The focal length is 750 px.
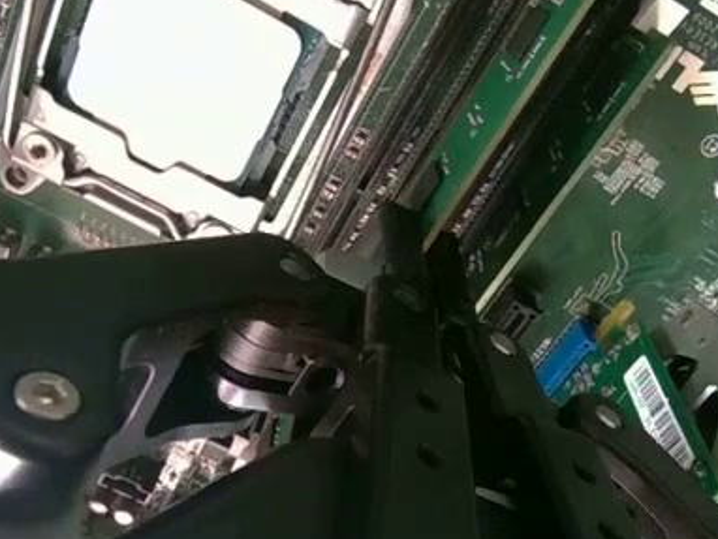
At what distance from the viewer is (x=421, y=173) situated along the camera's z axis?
173 mm

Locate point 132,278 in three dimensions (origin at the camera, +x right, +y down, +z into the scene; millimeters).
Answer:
(-29, 1, 97)

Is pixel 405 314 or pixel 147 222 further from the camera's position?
pixel 147 222

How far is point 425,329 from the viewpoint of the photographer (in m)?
0.124

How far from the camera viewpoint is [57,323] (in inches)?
3.27

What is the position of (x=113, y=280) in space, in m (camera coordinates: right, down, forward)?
(-0.031, 0.001, 0.095)

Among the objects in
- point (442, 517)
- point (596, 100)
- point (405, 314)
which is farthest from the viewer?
point (596, 100)

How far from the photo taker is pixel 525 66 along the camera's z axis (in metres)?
0.150

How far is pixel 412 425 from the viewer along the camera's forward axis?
0.089m

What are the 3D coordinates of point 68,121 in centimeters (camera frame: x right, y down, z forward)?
(-6.6, -3.4, 16.9)

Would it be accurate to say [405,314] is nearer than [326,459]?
No

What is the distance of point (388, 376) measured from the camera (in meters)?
0.097

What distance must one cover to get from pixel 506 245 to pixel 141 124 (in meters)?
0.085

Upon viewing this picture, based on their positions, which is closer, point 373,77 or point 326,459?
point 326,459

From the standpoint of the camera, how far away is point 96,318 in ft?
0.284

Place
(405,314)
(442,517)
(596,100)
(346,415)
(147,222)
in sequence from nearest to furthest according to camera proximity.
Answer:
(442,517), (346,415), (405,314), (596,100), (147,222)

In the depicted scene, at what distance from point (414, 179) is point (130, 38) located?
0.227ft

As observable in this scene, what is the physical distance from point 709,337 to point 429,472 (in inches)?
3.59

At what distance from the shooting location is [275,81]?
16.1 centimetres

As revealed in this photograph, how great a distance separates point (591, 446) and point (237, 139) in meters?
0.103

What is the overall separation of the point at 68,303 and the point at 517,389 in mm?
69

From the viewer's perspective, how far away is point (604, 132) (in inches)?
5.36

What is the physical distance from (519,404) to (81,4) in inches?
4.83
